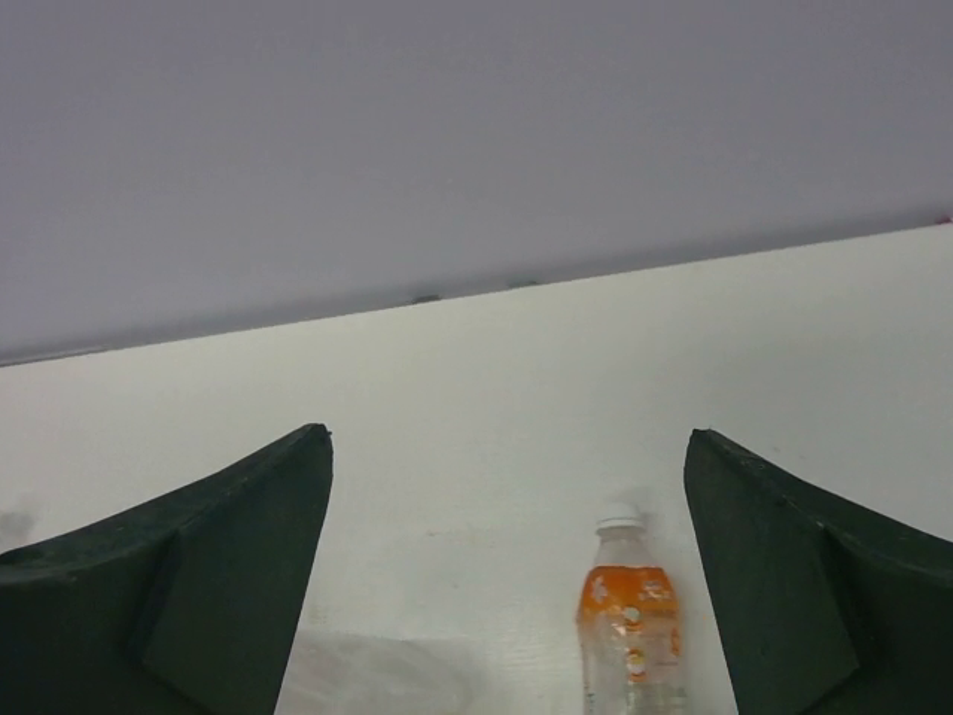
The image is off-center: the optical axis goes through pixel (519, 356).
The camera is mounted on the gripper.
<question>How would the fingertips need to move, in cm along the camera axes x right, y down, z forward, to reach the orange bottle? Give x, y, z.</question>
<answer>(6.6, 13.1, 22.8)</answer>
